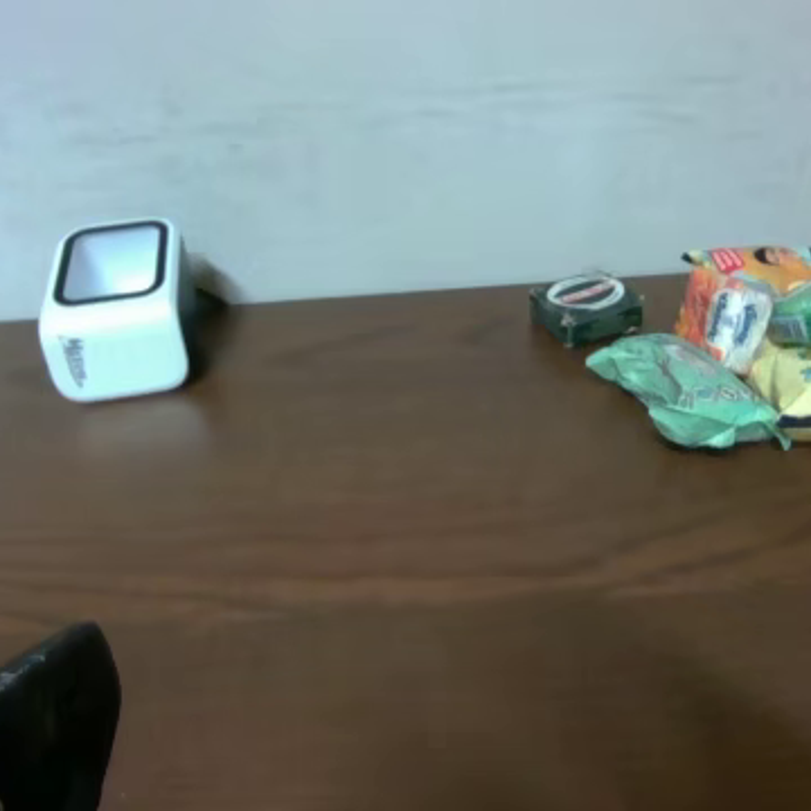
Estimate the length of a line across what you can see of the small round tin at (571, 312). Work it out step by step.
True size ≈ 7.5 cm
Edges: (533, 319), (640, 300)
Apparent size = sqrt((640 - 533)^2 + (319 - 300)^2) = 109 px
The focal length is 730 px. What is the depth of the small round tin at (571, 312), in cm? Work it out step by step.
Distance = focal length * true size / apparent size = 730 * 7.5 / 109 = 50.2 cm
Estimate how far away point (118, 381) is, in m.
0.47
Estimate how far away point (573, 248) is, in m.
0.58
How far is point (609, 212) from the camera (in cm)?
56.5
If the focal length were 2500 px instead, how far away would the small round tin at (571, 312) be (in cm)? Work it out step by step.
Distance = focal length * true size / apparent size = 2500 * 7.5 / 109 = 172.0 cm
